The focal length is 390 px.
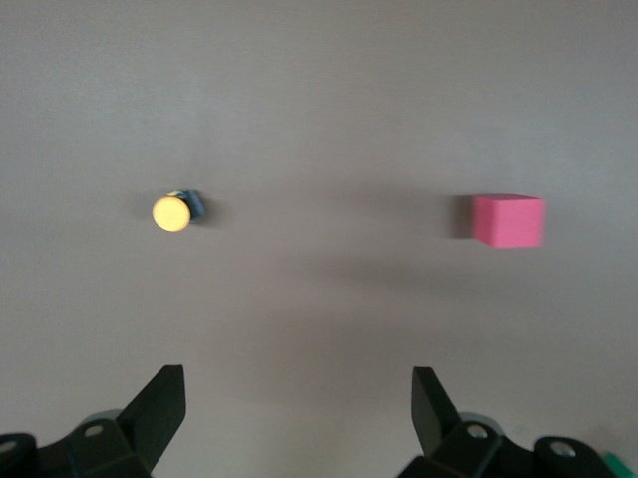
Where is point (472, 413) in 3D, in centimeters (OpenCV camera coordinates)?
(23.3, 26.6, 59.8)

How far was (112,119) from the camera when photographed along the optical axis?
472mm

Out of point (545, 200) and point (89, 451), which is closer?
point (89, 451)

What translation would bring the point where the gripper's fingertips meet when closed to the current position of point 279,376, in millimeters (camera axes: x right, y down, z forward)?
(-52, 134, 401)

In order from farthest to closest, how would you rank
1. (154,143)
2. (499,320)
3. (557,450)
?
(499,320), (154,143), (557,450)

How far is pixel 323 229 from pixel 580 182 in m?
0.36

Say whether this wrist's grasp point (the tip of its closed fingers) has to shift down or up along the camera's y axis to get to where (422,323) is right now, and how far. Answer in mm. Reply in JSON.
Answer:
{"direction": "down", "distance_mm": 53}

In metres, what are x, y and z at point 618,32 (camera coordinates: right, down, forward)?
(0.371, -0.264, 0.481)

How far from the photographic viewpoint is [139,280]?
0.52 m

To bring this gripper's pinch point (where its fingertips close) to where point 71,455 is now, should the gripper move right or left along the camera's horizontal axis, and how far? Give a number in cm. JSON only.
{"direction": "left", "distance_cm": 5.3}

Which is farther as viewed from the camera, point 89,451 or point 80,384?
point 80,384

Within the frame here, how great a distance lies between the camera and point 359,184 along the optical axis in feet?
1.67

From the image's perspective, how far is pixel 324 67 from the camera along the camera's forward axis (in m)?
0.47

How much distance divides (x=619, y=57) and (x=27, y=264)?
81.3 cm

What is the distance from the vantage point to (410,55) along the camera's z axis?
47.4 centimetres

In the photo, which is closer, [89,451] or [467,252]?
[89,451]

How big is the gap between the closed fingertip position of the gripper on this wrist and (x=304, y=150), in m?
0.38

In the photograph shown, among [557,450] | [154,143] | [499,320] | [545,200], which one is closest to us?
[557,450]

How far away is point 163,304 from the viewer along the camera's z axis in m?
0.53

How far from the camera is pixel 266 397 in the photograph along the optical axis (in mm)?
572

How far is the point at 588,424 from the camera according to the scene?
61.6 centimetres

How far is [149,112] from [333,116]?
0.23 meters

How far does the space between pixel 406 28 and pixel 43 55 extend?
0.43 m

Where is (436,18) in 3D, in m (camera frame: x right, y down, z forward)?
(0.139, -0.274, 0.466)

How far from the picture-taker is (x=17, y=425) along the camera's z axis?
22.02 inches

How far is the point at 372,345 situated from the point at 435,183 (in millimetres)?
245

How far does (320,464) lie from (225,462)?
147mm
